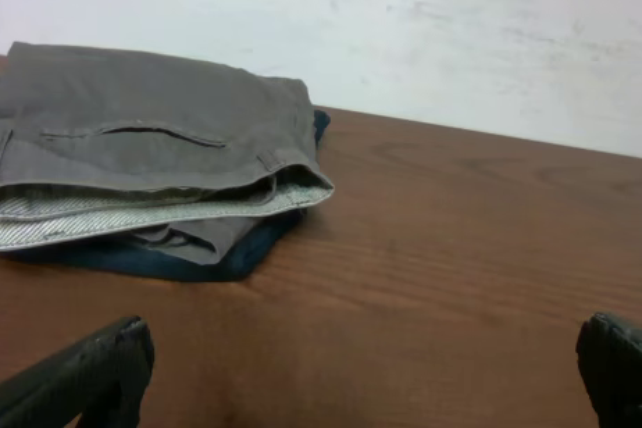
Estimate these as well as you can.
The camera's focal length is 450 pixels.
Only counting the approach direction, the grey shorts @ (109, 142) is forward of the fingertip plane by 22.1 centimeters.
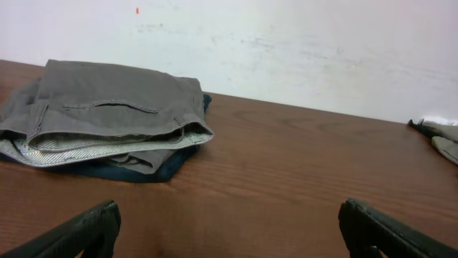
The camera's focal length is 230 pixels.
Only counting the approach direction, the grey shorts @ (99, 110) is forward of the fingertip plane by 22.2 centimeters.
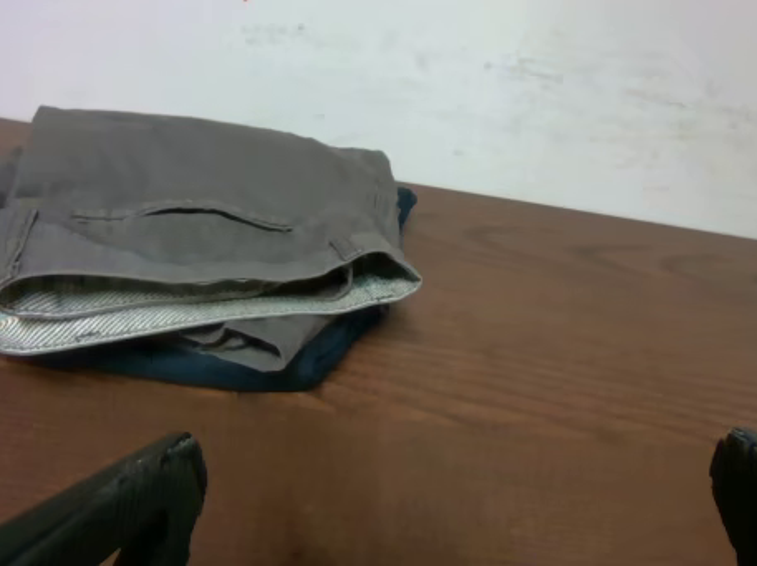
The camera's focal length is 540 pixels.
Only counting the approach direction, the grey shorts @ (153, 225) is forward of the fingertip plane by 22.1 centimeters.
